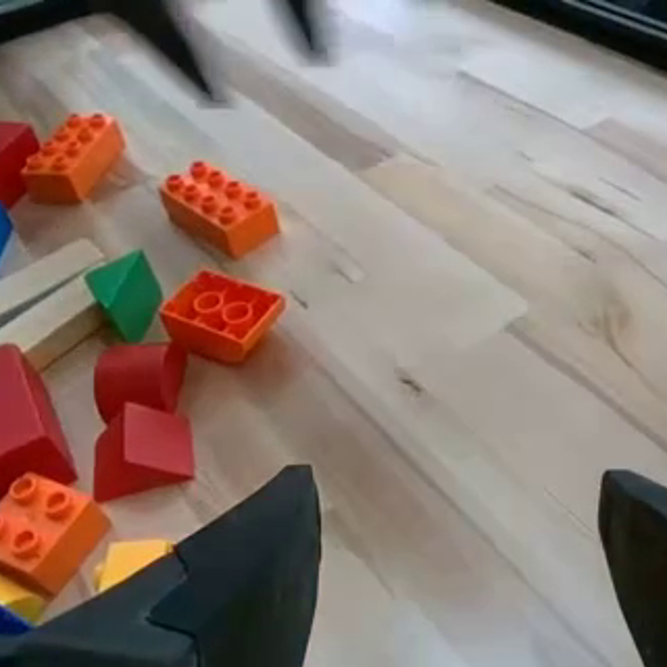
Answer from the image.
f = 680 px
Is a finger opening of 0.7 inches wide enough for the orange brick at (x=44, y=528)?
No
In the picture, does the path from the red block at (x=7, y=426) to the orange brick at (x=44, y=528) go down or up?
Down
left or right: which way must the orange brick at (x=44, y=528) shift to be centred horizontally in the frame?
Right
